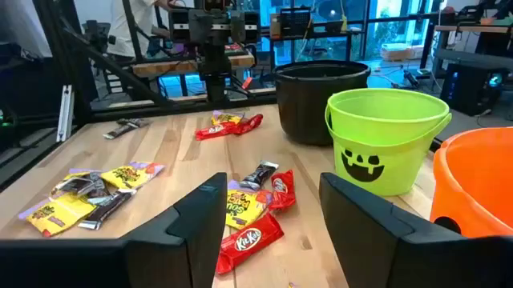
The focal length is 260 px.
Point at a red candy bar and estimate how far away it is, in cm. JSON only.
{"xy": [253, 238], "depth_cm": 28.5}
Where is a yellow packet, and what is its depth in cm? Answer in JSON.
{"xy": [59, 213], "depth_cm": 34.8}
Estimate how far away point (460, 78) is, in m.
2.692
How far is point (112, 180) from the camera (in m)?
0.409
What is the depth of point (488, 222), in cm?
13.5
